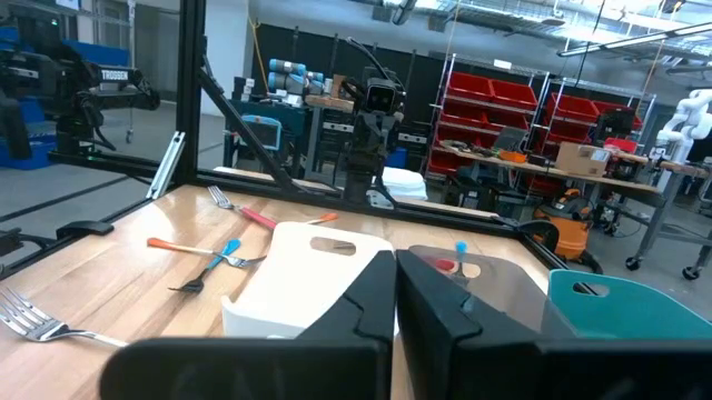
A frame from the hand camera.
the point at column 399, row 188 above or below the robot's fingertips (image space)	above
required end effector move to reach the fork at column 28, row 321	0.301 m left, 0.155 m down and 0.161 m forward
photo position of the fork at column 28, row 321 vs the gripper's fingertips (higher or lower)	lower
